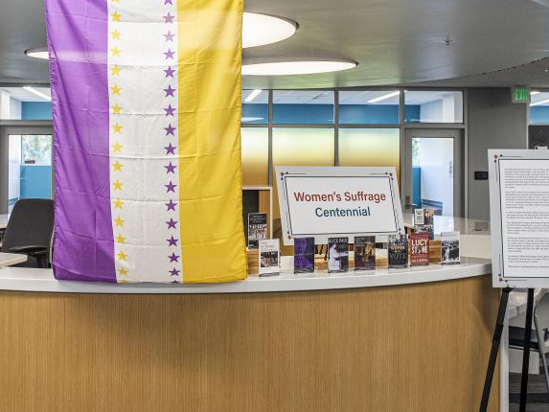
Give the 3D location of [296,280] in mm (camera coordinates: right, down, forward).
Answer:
(100, 349, 3207)

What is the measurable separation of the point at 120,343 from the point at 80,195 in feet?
2.41

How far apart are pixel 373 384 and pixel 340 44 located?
3.93 meters

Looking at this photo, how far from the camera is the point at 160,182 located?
8.88ft

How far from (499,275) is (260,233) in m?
1.29

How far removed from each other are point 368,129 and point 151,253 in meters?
8.49

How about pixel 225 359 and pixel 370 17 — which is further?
pixel 370 17

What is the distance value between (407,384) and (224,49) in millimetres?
1919

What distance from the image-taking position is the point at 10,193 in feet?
34.3

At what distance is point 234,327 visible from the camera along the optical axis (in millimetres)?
3120

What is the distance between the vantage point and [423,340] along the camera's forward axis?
3.52 m

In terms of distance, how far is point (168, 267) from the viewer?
279 centimetres

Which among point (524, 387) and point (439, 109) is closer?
point (524, 387)

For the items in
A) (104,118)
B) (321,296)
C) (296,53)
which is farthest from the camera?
(296,53)

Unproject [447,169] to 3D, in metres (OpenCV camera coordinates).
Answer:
(2.79, -0.61, 11.08)

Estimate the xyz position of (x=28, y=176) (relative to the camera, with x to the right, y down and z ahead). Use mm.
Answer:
(-4031, -472, 10608)

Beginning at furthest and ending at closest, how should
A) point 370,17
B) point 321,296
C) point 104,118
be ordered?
point 370,17 > point 321,296 > point 104,118

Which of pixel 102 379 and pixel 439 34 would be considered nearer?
pixel 102 379

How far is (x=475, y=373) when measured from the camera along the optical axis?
3735mm

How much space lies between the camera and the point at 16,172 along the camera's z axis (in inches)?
414

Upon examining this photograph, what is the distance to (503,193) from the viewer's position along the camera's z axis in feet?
12.1

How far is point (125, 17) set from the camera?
2.65 meters

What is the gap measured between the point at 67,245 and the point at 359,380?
155cm
